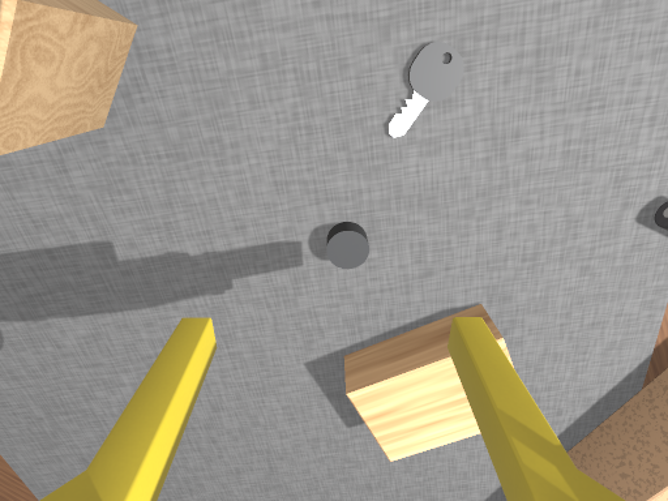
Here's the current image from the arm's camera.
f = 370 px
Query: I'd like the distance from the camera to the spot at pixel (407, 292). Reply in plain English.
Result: Depth: 0.193 m.
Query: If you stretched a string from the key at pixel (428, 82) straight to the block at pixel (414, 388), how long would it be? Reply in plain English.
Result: It comes to 0.138 m.
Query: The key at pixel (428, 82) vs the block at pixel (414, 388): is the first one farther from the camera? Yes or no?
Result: no
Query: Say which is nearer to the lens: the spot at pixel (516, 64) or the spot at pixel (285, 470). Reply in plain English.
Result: The spot at pixel (516, 64) is the nearer one.
